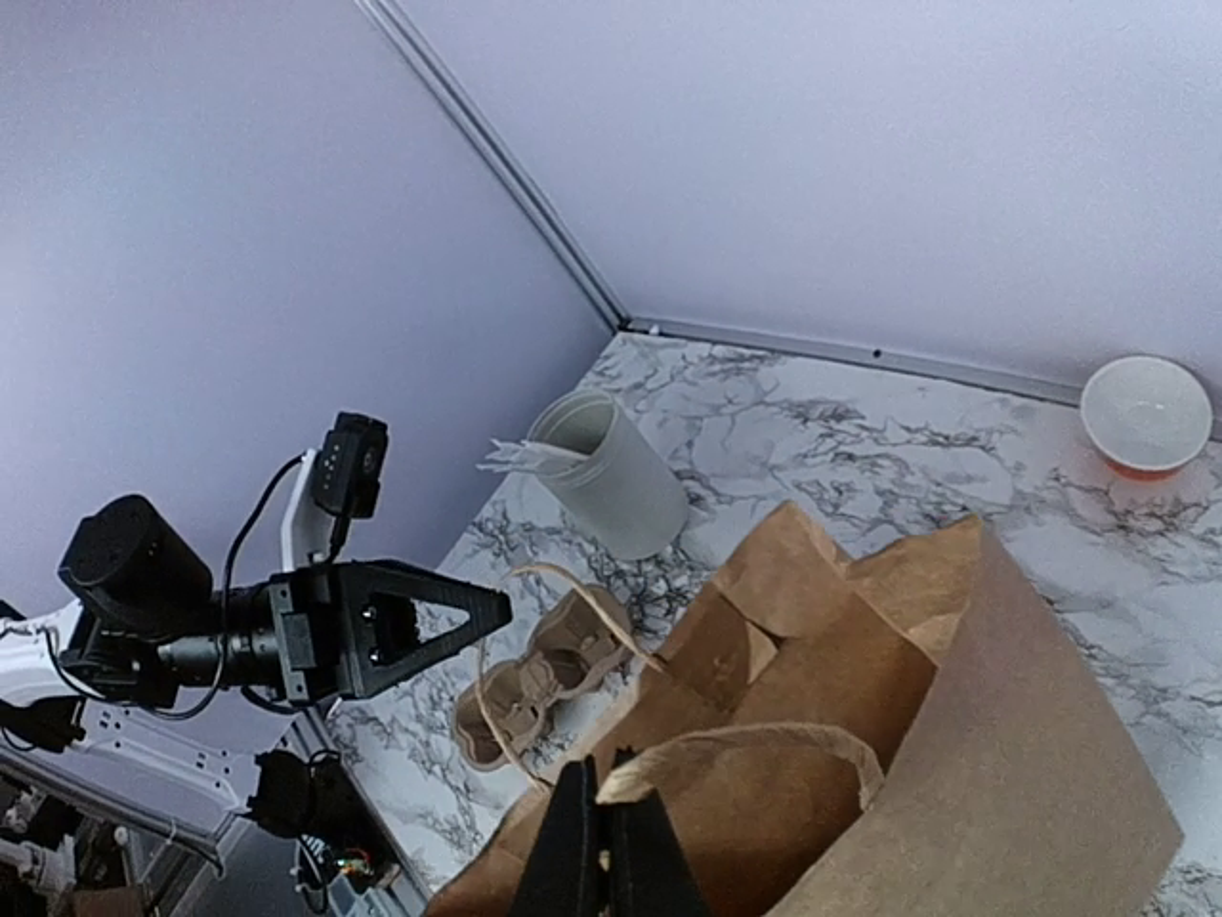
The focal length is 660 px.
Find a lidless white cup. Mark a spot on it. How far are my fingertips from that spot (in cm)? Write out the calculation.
Where the fingertips would meet: pixel (602, 786), depth ~ 9.4 cm
Lidless white cup: pixel (631, 501), depth ~ 62.5 cm
Ahead = object depth - fingertip depth = 62.5 - 9.4 = 53.1 cm
Right of the fingertips ~ 3.3 cm
Down from the fingertips ~ -0.6 cm
Total distance = sqrt(ahead**2 + right**2 + down**2) = sqrt(53.1**2 + 3.3**2 + (-0.6)**2) = 53.2 cm
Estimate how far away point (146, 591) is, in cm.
26.4
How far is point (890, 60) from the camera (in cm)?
40.2
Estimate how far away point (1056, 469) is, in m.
0.48
